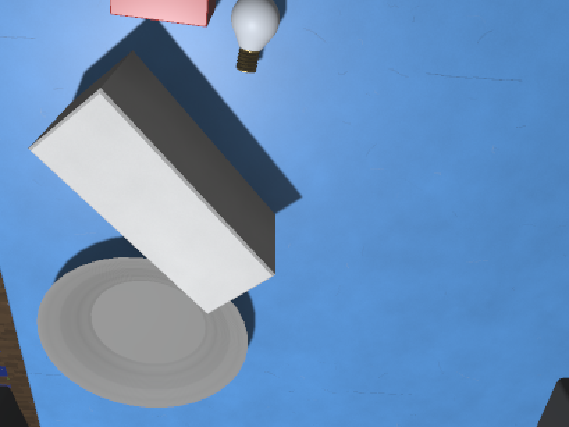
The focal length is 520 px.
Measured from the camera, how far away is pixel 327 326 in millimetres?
408

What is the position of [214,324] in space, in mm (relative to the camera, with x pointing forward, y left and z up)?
(394, 53, -85)

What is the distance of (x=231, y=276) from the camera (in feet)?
0.963

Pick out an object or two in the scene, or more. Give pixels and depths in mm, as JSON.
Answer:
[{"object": "plate", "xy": [138, 335], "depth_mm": 405}, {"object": "bulb", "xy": [253, 28], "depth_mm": 263}, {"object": "block", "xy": [162, 184], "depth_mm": 262}]

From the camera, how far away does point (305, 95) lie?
30.8cm

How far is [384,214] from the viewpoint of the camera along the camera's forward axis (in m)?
0.354

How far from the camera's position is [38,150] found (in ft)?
0.822

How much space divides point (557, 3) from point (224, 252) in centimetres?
22.4

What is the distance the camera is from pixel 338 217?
35.4 cm

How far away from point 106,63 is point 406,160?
19.1cm

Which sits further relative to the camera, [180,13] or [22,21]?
[22,21]

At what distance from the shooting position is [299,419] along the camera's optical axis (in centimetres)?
46.9

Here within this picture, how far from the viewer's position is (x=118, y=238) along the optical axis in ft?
1.182

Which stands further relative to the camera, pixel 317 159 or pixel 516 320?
pixel 516 320

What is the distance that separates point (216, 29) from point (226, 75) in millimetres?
26

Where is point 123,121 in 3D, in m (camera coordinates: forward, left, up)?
(0.243, 0.076, 0.043)

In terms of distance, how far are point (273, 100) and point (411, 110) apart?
8.3 centimetres
